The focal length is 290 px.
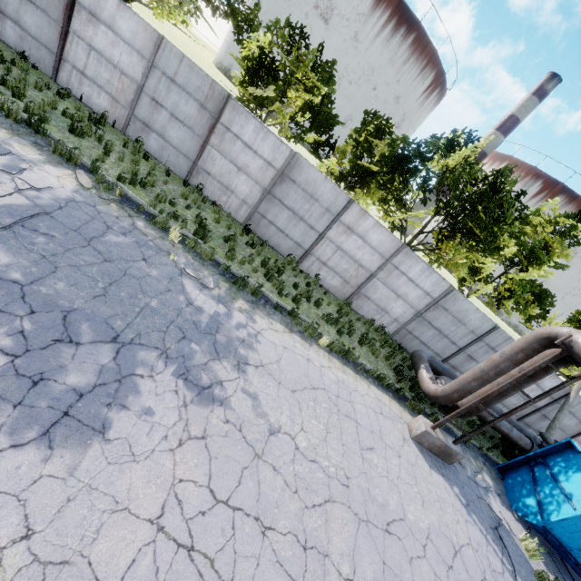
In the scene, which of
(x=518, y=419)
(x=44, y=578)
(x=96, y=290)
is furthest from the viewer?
(x=518, y=419)

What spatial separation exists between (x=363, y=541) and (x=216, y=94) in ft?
44.2

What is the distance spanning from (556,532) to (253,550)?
10.5 m

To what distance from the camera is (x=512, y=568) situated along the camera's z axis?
7.78 meters

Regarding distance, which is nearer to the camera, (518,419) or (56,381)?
(56,381)

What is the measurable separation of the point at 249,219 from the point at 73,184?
6.18m

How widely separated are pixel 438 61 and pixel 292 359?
267 feet

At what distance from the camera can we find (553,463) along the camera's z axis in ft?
32.7

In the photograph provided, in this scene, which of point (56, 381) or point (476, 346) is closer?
point (56, 381)

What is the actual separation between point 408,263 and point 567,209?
3279 inches

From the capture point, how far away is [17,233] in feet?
18.1

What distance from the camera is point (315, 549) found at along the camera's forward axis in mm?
4879

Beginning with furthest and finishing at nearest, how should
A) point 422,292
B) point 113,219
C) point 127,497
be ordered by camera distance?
point 422,292
point 113,219
point 127,497

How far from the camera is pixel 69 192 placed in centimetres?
721

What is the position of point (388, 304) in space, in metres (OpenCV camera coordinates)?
(4.50, 0.65, 13.39)

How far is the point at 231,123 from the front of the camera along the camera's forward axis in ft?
35.0

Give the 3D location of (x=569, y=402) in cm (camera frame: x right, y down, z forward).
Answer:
(1333, 535, 1388)

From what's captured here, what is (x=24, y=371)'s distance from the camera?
4078 millimetres

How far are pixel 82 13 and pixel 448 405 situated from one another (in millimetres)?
18281

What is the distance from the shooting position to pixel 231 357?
6750 mm

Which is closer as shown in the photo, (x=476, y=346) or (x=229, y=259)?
(x=229, y=259)

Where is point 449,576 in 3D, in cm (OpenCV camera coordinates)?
(344, 617, 627)

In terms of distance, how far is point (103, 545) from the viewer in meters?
3.39
